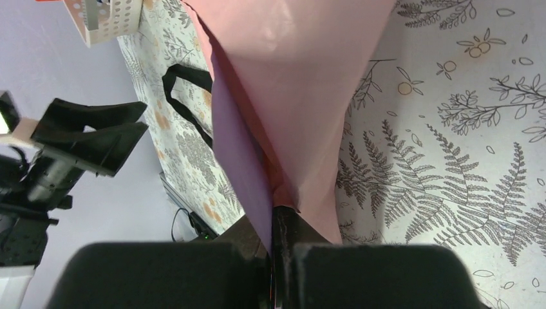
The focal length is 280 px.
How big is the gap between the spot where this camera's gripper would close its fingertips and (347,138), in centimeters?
9.9

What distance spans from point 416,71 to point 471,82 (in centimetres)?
2.9

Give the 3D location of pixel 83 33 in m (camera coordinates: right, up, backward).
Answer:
(-0.307, 0.199, -0.439)

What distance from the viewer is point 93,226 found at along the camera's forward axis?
2.465 ft

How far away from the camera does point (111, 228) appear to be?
78.8 cm

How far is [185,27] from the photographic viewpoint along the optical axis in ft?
1.126

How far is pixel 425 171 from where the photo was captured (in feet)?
0.601

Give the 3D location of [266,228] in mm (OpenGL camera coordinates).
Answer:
(-3, -22, -88)

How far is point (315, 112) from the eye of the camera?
12.6 centimetres

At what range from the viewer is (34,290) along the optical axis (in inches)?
27.44

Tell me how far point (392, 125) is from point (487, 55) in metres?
0.065

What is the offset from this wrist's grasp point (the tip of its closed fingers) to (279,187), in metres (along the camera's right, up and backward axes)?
(0.002, 0.004, 0.017)

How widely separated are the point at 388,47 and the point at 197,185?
493 mm

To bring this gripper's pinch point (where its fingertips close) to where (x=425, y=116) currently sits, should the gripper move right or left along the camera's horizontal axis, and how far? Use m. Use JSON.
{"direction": "right", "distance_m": 0.092}

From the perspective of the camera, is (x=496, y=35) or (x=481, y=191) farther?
(x=481, y=191)

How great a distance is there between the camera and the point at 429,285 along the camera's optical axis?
0.030 meters

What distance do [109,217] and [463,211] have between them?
2.778 ft

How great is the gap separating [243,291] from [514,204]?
173 millimetres

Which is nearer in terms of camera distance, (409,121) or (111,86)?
(409,121)

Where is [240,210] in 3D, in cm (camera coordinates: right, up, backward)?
(-5.8, -8.7, -45.9)

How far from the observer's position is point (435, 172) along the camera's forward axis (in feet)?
0.583

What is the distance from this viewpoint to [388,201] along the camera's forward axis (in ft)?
0.713

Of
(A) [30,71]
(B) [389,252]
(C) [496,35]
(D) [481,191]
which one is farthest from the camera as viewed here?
(A) [30,71]

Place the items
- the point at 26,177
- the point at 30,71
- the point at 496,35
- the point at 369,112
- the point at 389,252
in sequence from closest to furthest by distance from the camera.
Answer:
1. the point at 389,252
2. the point at 496,35
3. the point at 369,112
4. the point at 26,177
5. the point at 30,71

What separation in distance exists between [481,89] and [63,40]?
2.372 feet

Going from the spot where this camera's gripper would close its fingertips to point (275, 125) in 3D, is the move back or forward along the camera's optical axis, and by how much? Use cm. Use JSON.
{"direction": "back", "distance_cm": 1.9}

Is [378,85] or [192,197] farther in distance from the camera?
[192,197]
